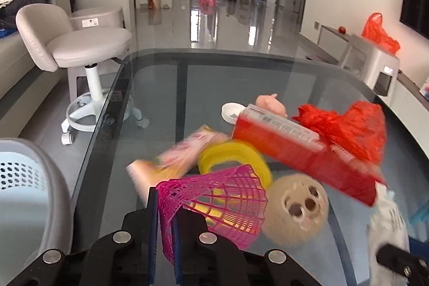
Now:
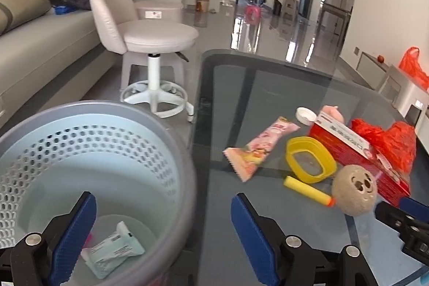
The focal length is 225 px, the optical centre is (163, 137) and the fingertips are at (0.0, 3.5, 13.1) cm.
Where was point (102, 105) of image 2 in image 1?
[4, 143]
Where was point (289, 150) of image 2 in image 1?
[206, 163]
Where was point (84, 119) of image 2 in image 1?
out of view
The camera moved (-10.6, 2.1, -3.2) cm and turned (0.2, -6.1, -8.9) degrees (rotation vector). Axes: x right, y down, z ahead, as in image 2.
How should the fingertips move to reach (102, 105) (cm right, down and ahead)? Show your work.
Same point in image 1: (4, 143)
Lens distortion: too large to triangulate
Depth ~ 29.6 cm
Right of the camera ~ -8.3 cm
Down from the camera ~ -4.3 cm
Offset = (right, down, depth) - fingertips = (-8.3, -4.3, 29.6) - (0.0, 3.5, 13.1) = (-8.3, -7.8, 16.5) cm
If I closed now, would that point be between the fingertips? no
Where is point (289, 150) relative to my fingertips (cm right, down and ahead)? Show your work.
Same point in image 1: (206, 163)
Lens distortion: too large to triangulate
Depth ~ 26.5 cm
Right of the camera ~ 16.7 cm
Down from the camera ~ 1.8 cm
Offset = (right, down, depth) - fingertips = (16.7, 1.8, 26.5) - (0.0, 3.5, 13.1) = (16.7, -1.7, 13.4) cm
If I closed now, would that point be between the fingertips? no
